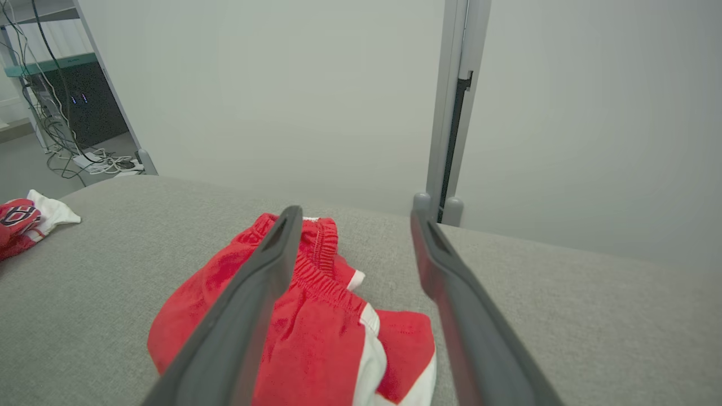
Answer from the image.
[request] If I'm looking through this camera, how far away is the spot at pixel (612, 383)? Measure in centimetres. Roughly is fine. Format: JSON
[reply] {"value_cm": 18}
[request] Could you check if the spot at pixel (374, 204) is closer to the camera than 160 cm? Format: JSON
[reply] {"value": true}
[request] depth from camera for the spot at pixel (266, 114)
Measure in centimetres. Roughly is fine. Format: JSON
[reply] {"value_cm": 67}
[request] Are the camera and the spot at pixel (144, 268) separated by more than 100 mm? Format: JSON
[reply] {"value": true}
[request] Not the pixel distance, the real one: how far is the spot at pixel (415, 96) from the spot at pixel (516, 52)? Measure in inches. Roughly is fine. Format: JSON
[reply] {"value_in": 7}
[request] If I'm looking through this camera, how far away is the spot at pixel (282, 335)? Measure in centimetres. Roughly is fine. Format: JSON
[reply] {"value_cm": 14}
